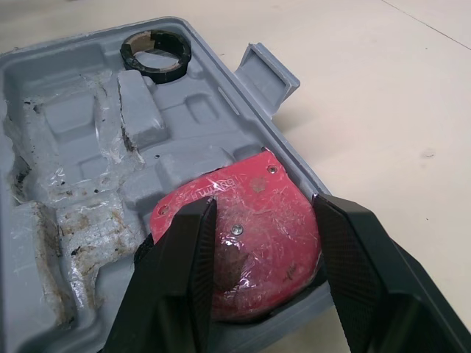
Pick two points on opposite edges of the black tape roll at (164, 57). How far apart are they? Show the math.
Real span ≈ 4.5 cm
Opposite edges: (122, 44), (187, 65)
Apparent span = √((187 − 122)² + (65 − 44)²) = 68 px
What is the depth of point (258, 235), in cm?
10.2
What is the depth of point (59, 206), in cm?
12.7
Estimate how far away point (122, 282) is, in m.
0.108
